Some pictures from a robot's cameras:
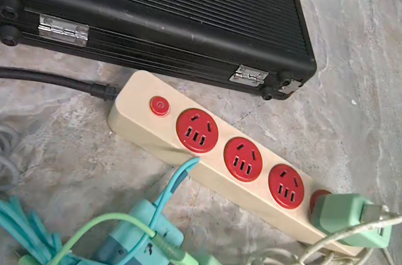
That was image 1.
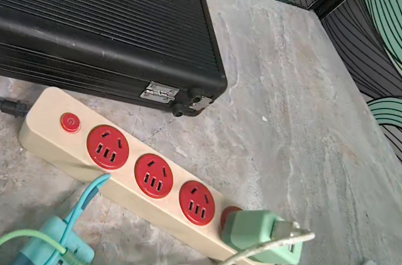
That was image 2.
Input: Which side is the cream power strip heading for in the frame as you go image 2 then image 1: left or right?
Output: right
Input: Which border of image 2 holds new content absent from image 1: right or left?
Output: right
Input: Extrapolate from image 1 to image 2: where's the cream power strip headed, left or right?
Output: left
